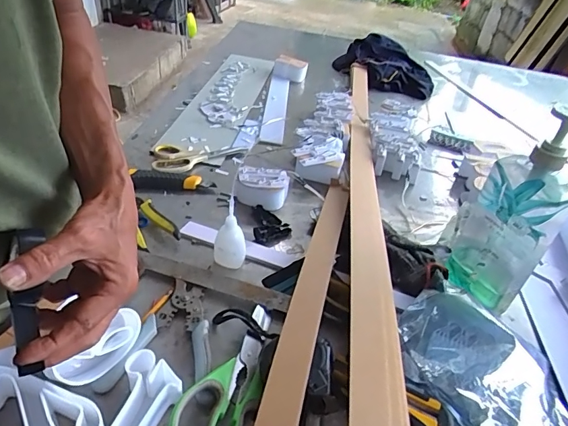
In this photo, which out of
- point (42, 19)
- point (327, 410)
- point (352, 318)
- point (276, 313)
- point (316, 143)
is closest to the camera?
point (42, 19)

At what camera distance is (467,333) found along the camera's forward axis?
533 mm

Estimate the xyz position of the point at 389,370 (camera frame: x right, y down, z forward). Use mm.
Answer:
(109, 162, 441)

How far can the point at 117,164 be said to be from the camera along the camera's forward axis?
1.296ft

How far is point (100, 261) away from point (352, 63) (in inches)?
41.79

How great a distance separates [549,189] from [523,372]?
210 millimetres

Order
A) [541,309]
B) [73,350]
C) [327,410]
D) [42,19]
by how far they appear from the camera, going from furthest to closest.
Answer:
[541,309] → [327,410] → [73,350] → [42,19]

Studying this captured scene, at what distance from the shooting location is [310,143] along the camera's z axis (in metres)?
0.825

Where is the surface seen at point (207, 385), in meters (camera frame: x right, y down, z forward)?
(-0.078, 0.176, 0.435)

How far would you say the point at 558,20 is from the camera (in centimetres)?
223.1

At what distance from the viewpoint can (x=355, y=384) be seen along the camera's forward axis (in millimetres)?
415

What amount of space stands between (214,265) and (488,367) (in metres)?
0.360

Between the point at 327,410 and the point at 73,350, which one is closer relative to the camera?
the point at 73,350

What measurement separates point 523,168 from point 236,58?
0.915 meters

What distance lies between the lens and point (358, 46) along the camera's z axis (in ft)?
4.166

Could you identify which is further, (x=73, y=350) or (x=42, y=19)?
(x=73, y=350)

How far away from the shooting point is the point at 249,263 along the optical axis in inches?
23.68

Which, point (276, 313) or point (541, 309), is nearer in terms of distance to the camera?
point (276, 313)

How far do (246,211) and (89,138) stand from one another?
12.93 inches

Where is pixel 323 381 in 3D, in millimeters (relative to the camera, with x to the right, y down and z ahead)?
(39, 167, 423)

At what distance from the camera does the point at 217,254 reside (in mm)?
599

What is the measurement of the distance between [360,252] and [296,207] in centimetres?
19.7

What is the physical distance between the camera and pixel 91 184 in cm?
38.9
